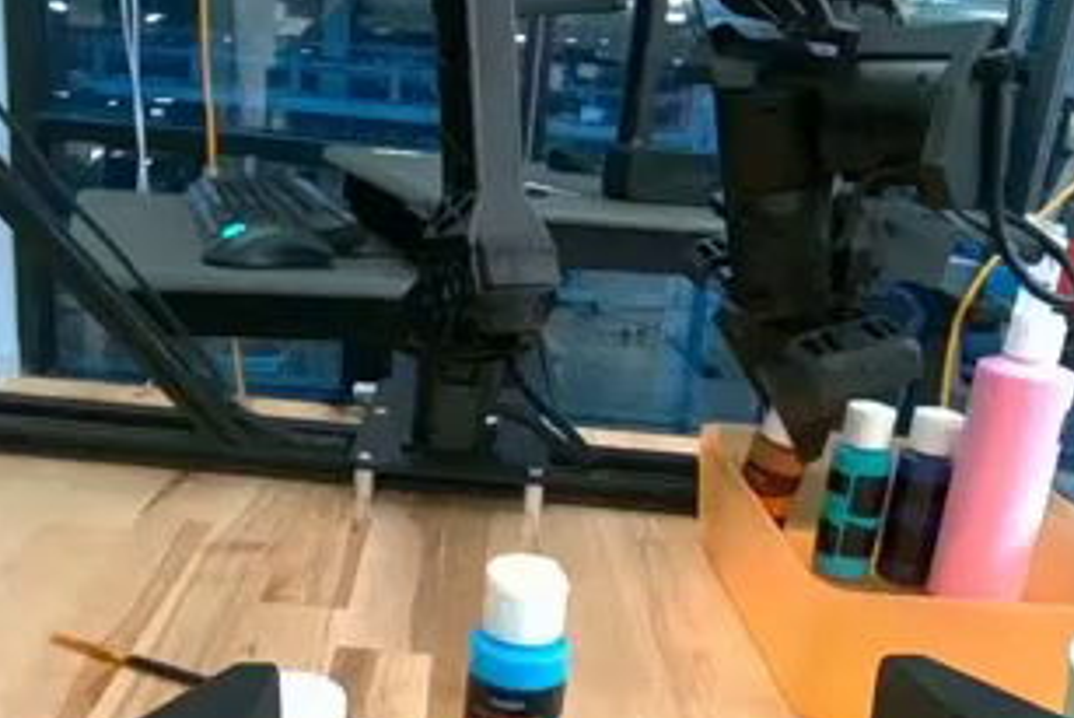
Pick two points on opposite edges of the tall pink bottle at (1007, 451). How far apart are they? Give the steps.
Actual span ≈ 4.5 cm
Endpoints: (965, 441), (1053, 463)
Apparent span = √((1053 - 965)² + (463 - 441)²) = 91 px
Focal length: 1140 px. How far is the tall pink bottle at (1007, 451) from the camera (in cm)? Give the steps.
Distance = focal length × actual span / apparent span = 1140 × 4.5 / 91 = 56.4 cm
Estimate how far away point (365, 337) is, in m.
1.073
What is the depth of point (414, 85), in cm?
320.7
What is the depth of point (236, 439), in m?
0.733
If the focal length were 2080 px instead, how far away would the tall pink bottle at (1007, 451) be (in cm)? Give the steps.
Distance = focal length × actual span / apparent span = 2080 × 4.5 / 91 = 102.9 cm
